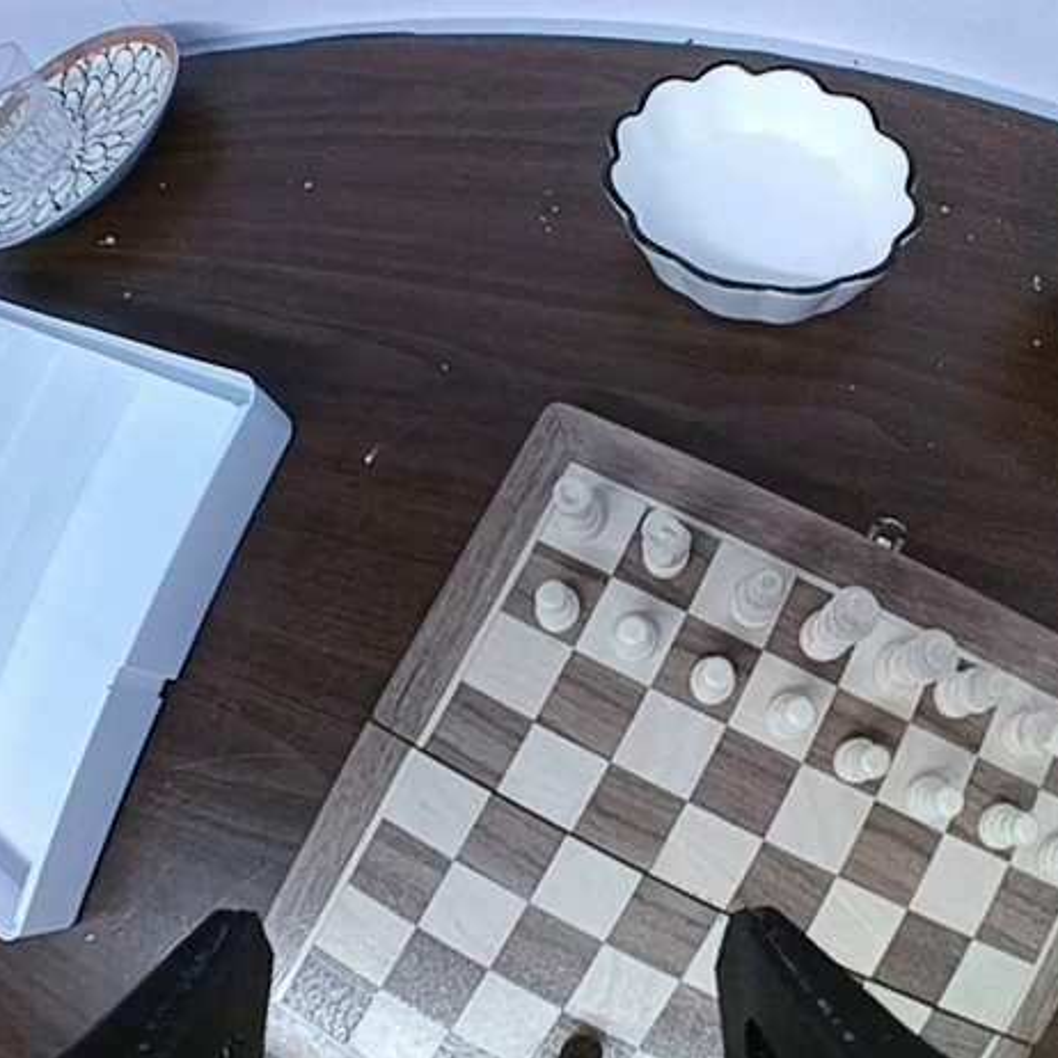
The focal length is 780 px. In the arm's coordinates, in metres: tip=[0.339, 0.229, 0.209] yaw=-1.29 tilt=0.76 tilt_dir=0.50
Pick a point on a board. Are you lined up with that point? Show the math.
Board: pixel (511, 880)
Spot straight below the gripper: (591, 854)
Gap right in the picture ~ -0.027 m
Gap up in the picture ~ -0.009 m
Picture right, in the arm's axes = (cos(yaw), sin(yaw)) = (cos(-1.29), sin(-1.29)) = (0.277, -0.961)
Picture up, in the arm's axes = (-sin(yaw), cos(yaw)) = (0.961, 0.277)
Move = gap right * picture right + gap up * picture up = -0.027 * (0.277, -0.961) + (-0.009) * (0.961, 0.277) = (-0.016, 0.023) m
Target = tip + move = (0.339, 0.229) + (-0.016, 0.023) = (0.323, 0.252) m
Length of the move = sqrt((-0.016)**2 + 0.023**2) = 0.028 m
Lined up (within 0.02 m)? 0.028 >= 0.02, so no
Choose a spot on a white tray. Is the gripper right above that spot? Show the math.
White tray: pixel (90, 468)
Spot straight below the gripper: (591, 854)
Gap right in the picture ~ -0.246 m
Gap up in the picture ~ 0.177 m
Picture right, in the arm's axes = (cos(yaw), sin(yaw)) = (cos(-1.29), sin(-1.29)) = (0.277, -0.961)
Picture up, in the arm's axes = (-sin(yaw), cos(yaw)) = (0.961, 0.277)
Move = gap right * picture right + gap up * picture up = -0.246 * (0.277, -0.961) + 0.177 * (0.961, 0.277) = (0.102, 0.285) m
Target = tip + move = (0.339, 0.229) + (0.102, 0.285) = (0.441, 0.514) m
Length of the move = sqrt(0.102**2 + 0.285**2) = 0.303 m
Lined up (within 0.02 m)? 0.303 >= 0.02, so no
